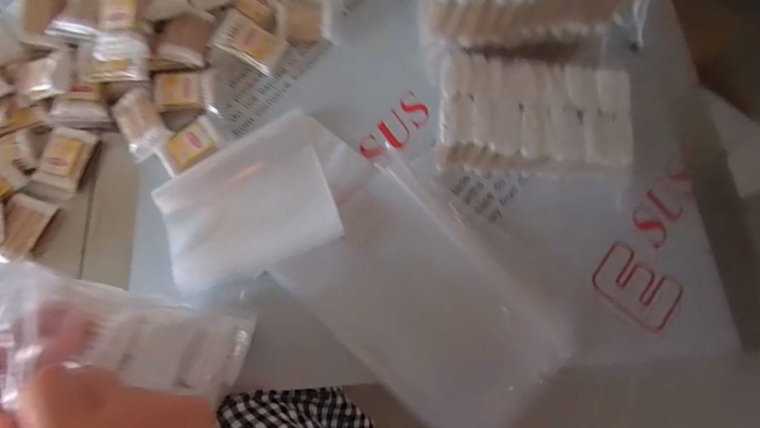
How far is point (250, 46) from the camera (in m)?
0.48
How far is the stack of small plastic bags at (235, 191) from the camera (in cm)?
44.4
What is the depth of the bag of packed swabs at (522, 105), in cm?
44.4
